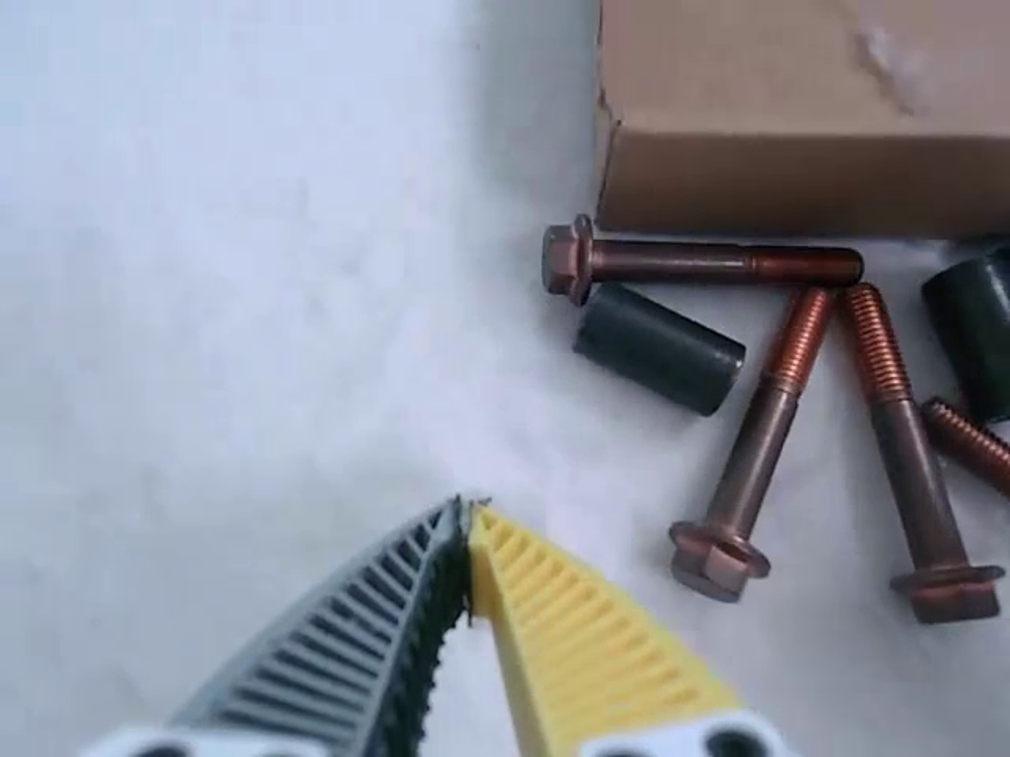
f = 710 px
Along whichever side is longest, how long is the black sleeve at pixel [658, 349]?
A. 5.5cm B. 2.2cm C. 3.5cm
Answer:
C
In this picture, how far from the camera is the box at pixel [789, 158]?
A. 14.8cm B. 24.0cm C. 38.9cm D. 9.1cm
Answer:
A
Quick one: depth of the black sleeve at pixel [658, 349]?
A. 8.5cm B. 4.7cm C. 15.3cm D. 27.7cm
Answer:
C
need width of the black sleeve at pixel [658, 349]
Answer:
1.7cm.
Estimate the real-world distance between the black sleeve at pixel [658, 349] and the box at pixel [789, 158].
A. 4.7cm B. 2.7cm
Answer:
A
